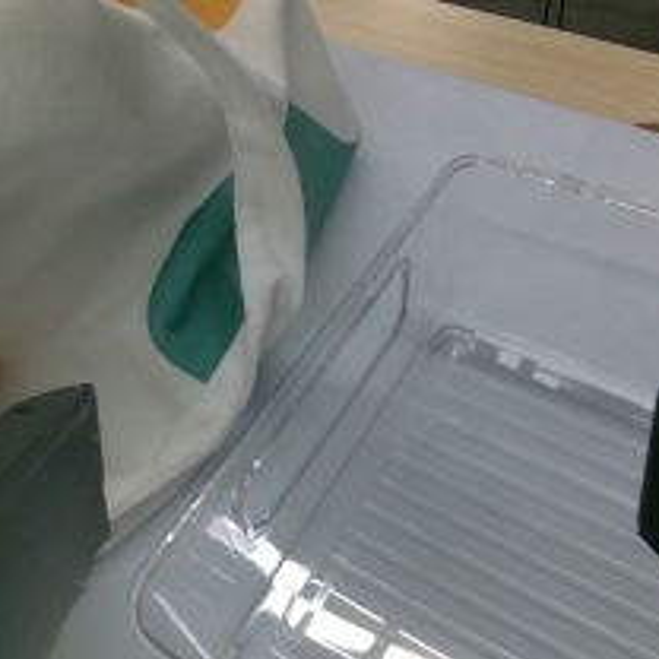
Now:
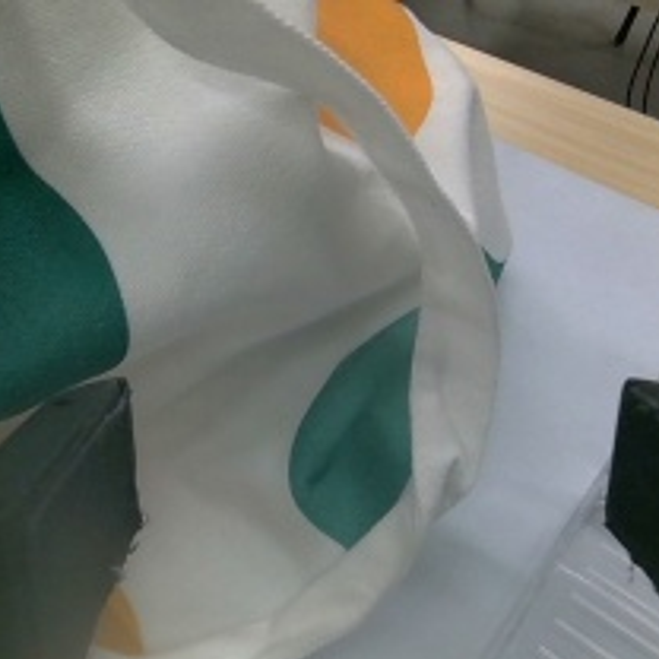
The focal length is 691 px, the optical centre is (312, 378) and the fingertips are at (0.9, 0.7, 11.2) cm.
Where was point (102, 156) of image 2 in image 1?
out of view
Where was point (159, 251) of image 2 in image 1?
out of view
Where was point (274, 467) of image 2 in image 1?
[134, 321]
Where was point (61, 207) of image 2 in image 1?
out of view
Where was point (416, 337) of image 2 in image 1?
[234, 183]
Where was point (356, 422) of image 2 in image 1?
[202, 271]
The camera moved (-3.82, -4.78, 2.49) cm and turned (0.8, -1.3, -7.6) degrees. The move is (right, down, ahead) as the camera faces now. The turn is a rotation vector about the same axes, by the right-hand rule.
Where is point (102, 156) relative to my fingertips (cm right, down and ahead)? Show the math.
Match in image 1: out of view, so can't triangulate
Estimated depth ≈ 13.9 cm
Right of the camera = (x - centre x) · depth / focal length = (102 - 312) · 13.9 / 691 = -4.2 cm
Down from the camera = (y - centre y) · depth / focal length = (156 - 378) · 13.9 / 691 = -4.5 cm
Offset = (right, down, depth) - fingertips = (-4.2, -4.5, 13.9) - (0.9, 0.7, 11.2) = (-5.1, -5.2, 2.7) cm
Between the fingers? no
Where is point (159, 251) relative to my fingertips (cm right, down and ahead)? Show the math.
Match in image 1: out of view, so can't triangulate
Estimated depth ≈ 14.6 cm
Right of the camera = (x - centre x) · depth / focal length = (159 - 312) · 14.6 / 691 = -3.2 cm
Down from the camera = (y - centre y) · depth / focal length = (251 - 378) · 14.6 / 691 = -2.7 cm
Offset = (right, down, depth) - fingertips = (-3.2, -2.7, 14.6) - (0.9, 0.7, 11.2) = (-4.1, -3.4, 3.4) cm
Between the fingers? no
